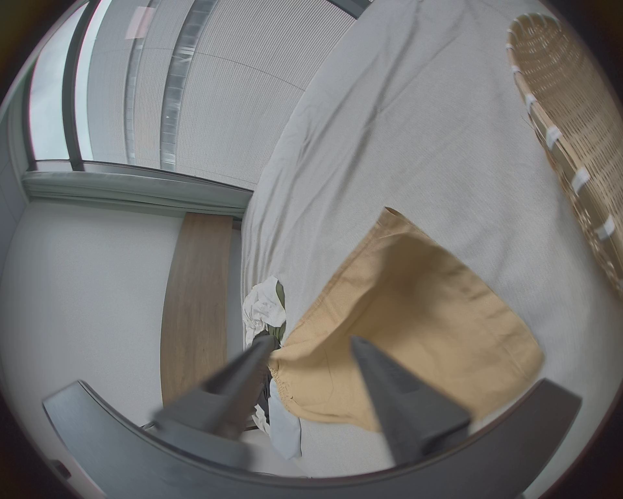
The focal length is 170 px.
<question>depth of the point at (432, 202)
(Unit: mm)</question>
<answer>I'd estimate 166 mm.</answer>
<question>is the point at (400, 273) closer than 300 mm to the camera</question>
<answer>yes</answer>
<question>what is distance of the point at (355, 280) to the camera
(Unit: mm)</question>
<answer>Around 244 mm.</answer>
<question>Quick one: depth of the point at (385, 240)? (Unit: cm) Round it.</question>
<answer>20 cm, roughly.</answer>
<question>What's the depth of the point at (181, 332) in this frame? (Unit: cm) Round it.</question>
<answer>It's roughly 75 cm from the lens.</answer>
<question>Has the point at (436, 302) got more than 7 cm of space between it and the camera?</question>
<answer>yes</answer>
